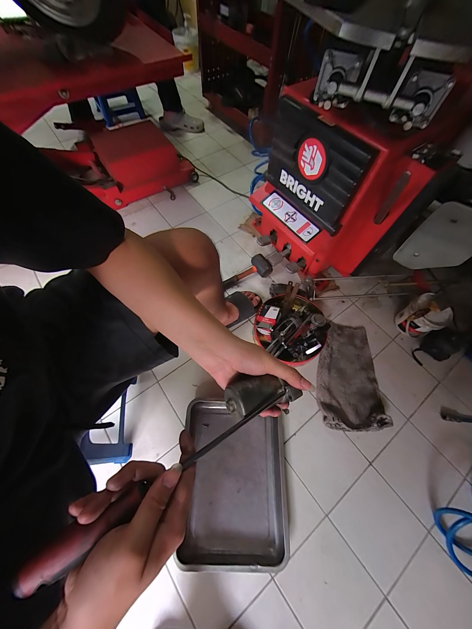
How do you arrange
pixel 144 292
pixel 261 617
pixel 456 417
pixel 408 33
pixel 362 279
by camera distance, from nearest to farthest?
pixel 144 292 → pixel 408 33 → pixel 261 617 → pixel 456 417 → pixel 362 279

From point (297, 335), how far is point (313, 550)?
58.6 cm

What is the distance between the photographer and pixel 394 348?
2.754ft

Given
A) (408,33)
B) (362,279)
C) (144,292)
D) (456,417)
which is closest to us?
(144,292)

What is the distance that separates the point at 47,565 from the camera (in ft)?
0.60

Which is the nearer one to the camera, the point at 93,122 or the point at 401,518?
the point at 401,518

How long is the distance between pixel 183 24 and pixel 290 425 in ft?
8.53

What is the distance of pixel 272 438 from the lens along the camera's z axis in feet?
2.27

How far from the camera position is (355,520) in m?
0.62

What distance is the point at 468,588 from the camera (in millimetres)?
552

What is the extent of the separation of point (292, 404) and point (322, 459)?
0.17m

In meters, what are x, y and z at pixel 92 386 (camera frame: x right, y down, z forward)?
(-0.264, 0.132, 0.405)

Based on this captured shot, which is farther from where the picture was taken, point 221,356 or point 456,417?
point 456,417

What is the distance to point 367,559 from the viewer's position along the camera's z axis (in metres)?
0.58

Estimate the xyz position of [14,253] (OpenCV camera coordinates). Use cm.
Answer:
(-23.5, -6.5, 23.5)

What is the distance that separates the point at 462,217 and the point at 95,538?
0.96m

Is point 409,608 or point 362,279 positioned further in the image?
point 362,279

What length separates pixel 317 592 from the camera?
54.5cm

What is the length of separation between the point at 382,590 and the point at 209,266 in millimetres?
895

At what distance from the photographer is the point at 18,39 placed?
778mm

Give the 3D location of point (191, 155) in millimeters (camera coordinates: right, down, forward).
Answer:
(-252, -905, 1259)

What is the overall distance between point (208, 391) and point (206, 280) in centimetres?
45.2

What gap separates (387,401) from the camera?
29.57 inches
